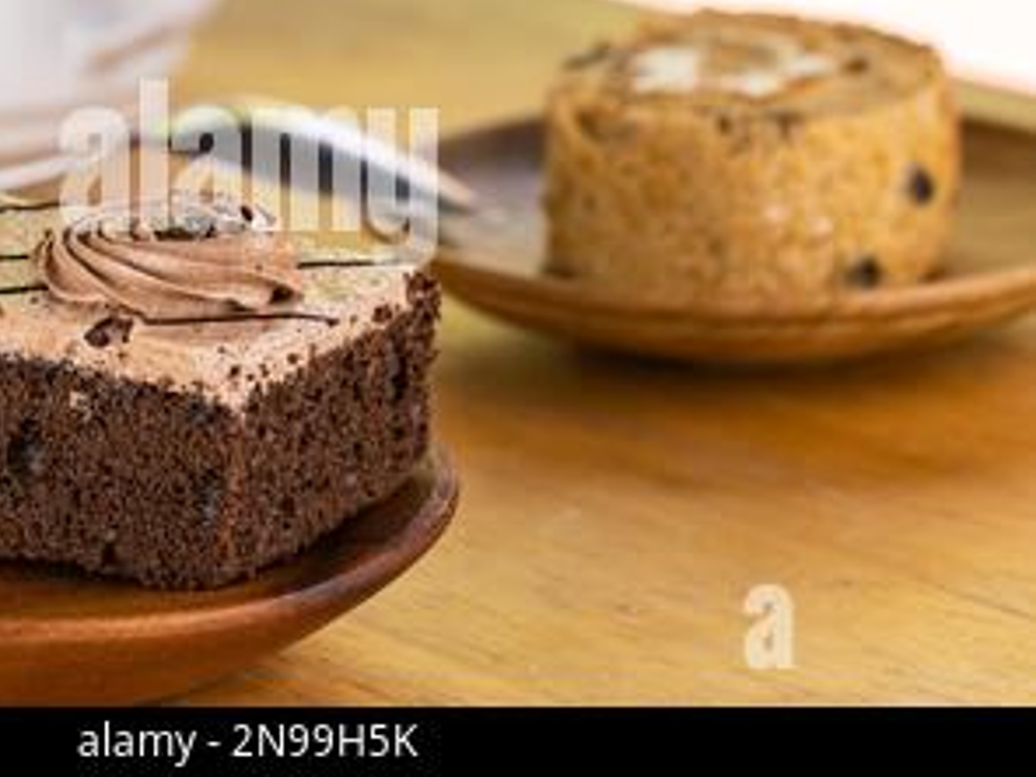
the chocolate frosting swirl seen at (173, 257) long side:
3 cm
